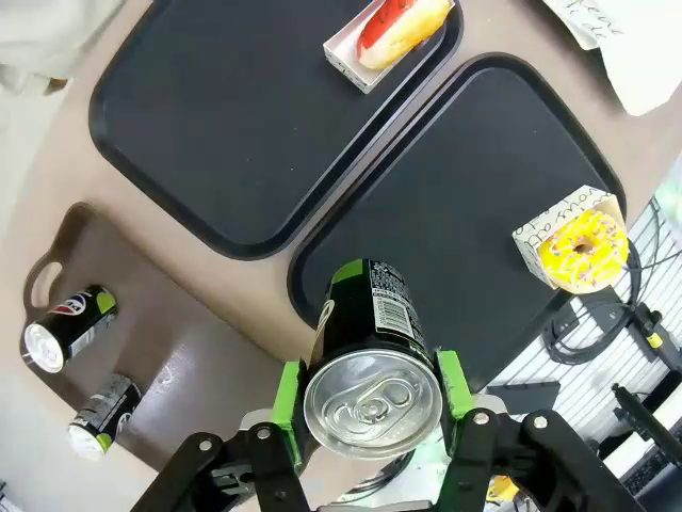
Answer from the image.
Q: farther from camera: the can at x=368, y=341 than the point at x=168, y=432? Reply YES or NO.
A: NO.
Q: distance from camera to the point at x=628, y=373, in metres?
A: 0.656 metres.
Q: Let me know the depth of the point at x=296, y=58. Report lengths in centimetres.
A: 31.3 centimetres.
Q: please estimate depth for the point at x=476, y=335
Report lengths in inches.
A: 16.5 inches.
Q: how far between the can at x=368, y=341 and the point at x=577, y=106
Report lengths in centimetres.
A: 37.5 centimetres.
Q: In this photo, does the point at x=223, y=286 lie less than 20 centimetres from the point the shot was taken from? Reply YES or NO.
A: NO.
